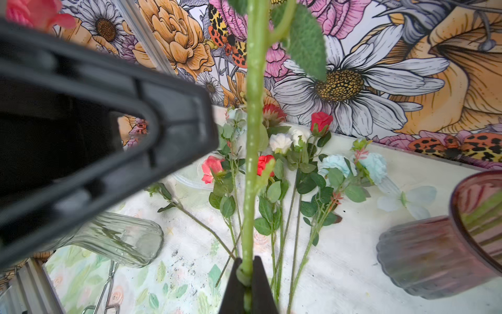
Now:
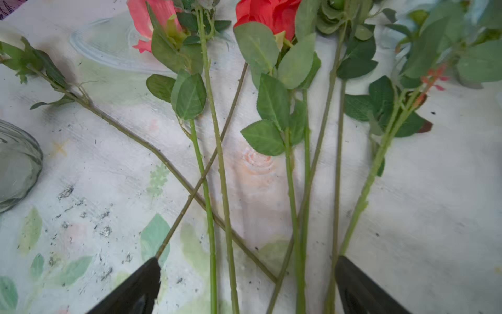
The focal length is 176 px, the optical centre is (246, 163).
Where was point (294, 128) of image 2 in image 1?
[275, 221]
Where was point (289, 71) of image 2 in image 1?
[271, 194]
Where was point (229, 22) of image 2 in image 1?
[244, 159]
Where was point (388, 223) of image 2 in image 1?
[318, 270]
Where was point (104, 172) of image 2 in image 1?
[190, 243]
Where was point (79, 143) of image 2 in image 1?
[178, 228]
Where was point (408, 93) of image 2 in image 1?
[325, 204]
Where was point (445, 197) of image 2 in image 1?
[345, 257]
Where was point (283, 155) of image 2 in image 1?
[270, 235]
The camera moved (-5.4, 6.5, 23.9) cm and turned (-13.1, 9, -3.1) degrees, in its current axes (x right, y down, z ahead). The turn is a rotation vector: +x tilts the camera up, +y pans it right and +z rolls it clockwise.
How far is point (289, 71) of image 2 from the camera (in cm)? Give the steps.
In image 1: (271, 194)
Lens distortion: small, but non-square pixels can throw off triangulation
Depth ≈ 18.8 cm
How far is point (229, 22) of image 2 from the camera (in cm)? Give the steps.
In image 1: (244, 159)
Lens distortion: small, but non-square pixels can throw off triangulation
Depth ≈ 25.3 cm
